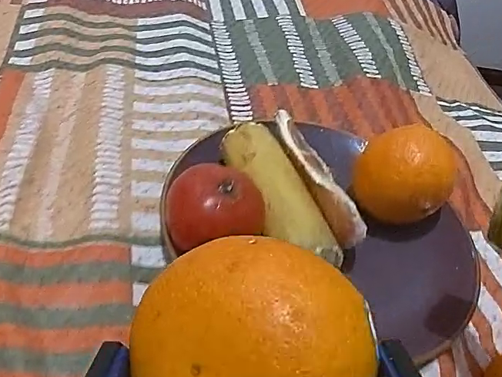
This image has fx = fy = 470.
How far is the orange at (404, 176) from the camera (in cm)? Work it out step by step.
Actual size ~ 6.7 cm
Endpoints: (379, 221), (432, 127)
Apparent size = sqrt((432 - 379)**2 + (221 - 127)**2) = 108 px
Depth = focal length * actual size / apparent size = 470 * 6.7 / 108 = 29.2 cm
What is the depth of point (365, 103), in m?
0.388
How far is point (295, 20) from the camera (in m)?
0.476
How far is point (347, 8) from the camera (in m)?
0.499
